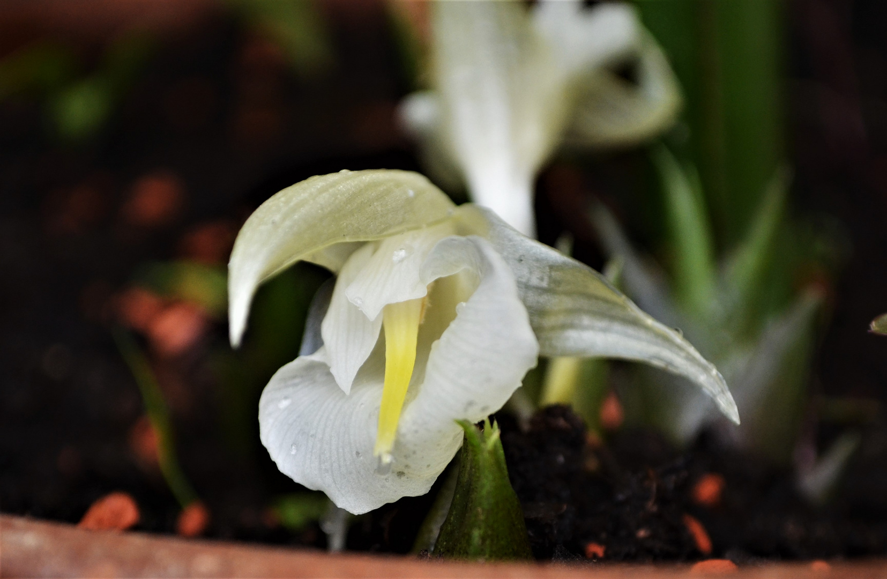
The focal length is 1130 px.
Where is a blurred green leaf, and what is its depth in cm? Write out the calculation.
Pixel: (156, 418)
Endpoints: (120, 330), (186, 505)
Size in pixels = √((186 − 120)² + (505 − 330)²) = 187 px
Physical size ≈ 3.1 cm
Distance from the camera = focal length × physical size / size in pixels = 1130 × 3.1 / 187 = 18.7 cm
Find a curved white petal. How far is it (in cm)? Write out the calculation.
Pixel: (590, 311)
Endpoints: (460, 218), (736, 409)
Size in pixels = √((736 − 460)² + (409 − 218)²) = 336 px
Physical size ≈ 4.1 cm
Distance from the camera = focal length × physical size / size in pixels = 1130 × 4.1 / 336 = 13.8 cm
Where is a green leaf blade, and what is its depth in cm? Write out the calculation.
Pixel: (686, 234)
Endpoints: (663, 146), (704, 312)
Size in pixels = √((704 − 663)² + (312 − 146)²) = 171 px
Physical size ≈ 3.0 cm
Distance from the camera = focal length × physical size / size in pixels = 1130 × 3.0 / 171 = 19.8 cm
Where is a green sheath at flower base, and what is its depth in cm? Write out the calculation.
Pixel: (483, 504)
Endpoints: (484, 423), (484, 559)
Size in pixels = 559 − 423 = 136 px
Physical size ≈ 1.6 cm
Distance from the camera = focal length × physical size / size in pixels = 1130 × 1.6 / 136 = 13.3 cm
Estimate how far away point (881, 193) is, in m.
0.274
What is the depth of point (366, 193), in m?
0.139
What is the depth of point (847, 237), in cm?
26.3
